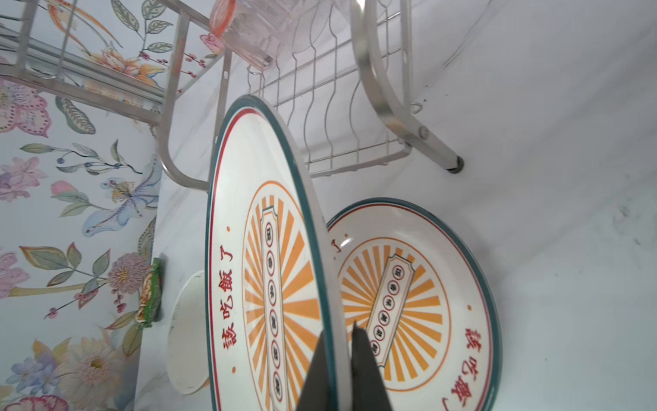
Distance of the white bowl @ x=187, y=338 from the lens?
37.9 cm
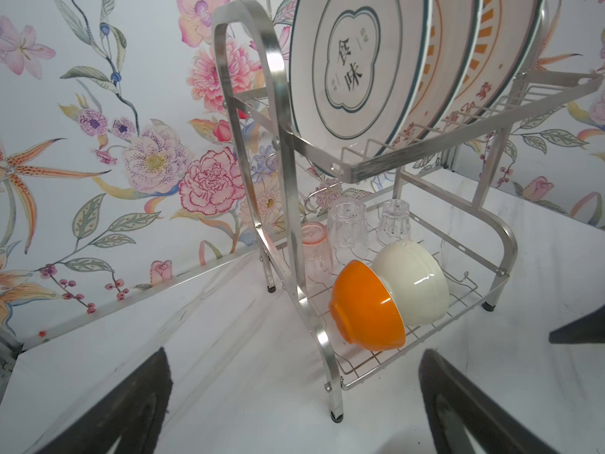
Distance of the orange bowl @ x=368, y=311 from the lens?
30.7 cm
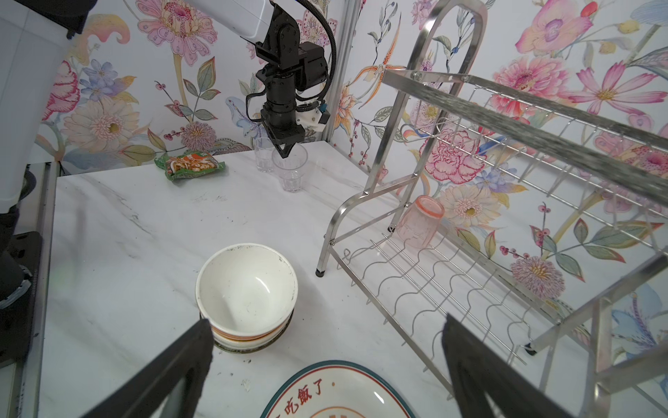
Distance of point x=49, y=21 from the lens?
20.0 cm
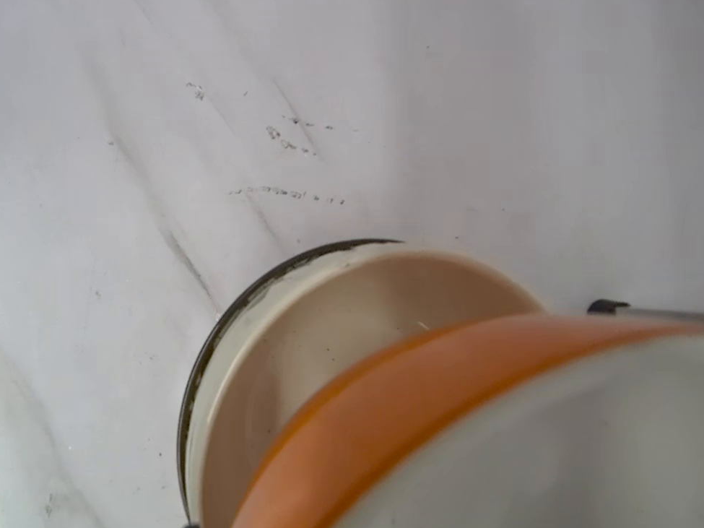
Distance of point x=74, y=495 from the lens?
17.1 cm
